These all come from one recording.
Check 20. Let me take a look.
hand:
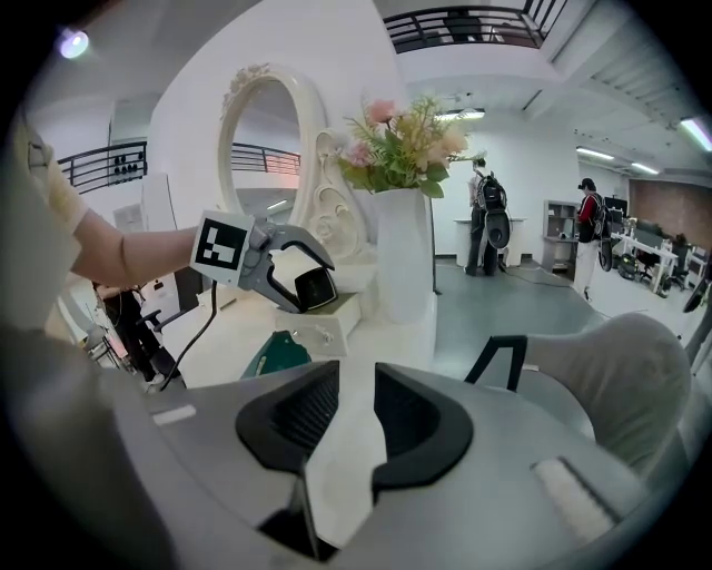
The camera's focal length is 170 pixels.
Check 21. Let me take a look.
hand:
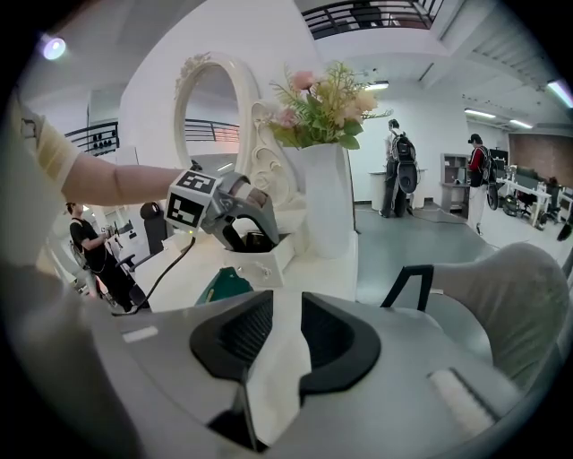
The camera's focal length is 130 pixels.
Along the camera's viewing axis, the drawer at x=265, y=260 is 23.7 centimetres out.
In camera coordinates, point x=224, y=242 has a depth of 26.0 centimetres.
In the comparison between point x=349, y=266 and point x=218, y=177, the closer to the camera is point x=218, y=177.
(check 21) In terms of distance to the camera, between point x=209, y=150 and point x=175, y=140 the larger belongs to point x=209, y=150.
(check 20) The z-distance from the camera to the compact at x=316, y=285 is 28.2 centimetres.
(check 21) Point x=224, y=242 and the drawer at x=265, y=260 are 9.7 centimetres apart.
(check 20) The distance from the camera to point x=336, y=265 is 43.7 centimetres.
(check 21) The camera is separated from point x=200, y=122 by 277.3 centimetres.
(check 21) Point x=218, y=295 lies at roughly 16.1 centimetres from the camera.
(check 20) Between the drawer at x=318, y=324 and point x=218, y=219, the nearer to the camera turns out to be point x=218, y=219.
